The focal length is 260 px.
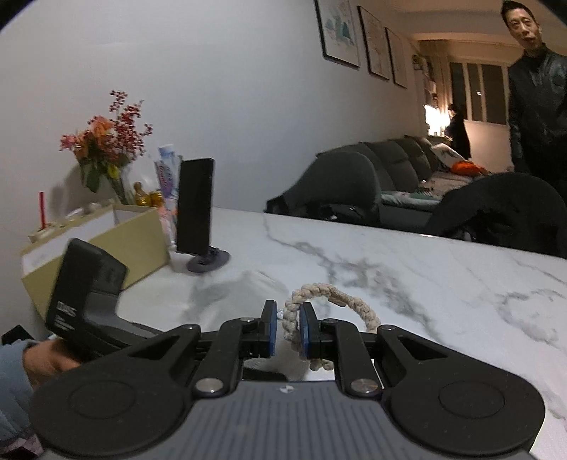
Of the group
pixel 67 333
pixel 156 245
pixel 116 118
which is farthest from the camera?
pixel 116 118

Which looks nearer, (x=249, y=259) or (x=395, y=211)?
(x=249, y=259)

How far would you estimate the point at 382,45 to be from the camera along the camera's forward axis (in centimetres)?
193.1

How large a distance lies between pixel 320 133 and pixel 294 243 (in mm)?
1179

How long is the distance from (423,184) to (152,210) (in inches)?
91.00

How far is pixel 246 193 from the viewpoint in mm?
1171

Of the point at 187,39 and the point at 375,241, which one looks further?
the point at 187,39

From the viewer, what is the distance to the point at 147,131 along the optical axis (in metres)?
0.629

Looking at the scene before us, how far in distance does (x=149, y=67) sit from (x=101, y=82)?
0.186 metres

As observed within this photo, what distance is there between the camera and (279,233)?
0.588 m

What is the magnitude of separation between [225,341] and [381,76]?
8.776 feet

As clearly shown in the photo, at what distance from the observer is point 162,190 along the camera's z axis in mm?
505

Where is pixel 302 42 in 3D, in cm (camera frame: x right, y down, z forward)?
(9.7, -116.5, 119.1)

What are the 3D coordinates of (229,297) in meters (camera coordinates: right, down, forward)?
(-0.084, 0.079, 0.384)

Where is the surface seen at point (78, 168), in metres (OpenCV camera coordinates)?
(-0.616, -0.226, 0.581)

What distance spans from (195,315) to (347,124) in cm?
173.6

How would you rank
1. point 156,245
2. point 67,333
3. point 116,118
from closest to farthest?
point 67,333
point 156,245
point 116,118

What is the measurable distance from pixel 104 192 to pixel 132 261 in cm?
37.0

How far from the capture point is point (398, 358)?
69mm

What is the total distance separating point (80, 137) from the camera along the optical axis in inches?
19.48

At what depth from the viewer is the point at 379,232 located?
20.80 inches

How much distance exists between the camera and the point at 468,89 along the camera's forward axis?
3.073 meters

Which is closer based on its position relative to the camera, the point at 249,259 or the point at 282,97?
the point at 249,259
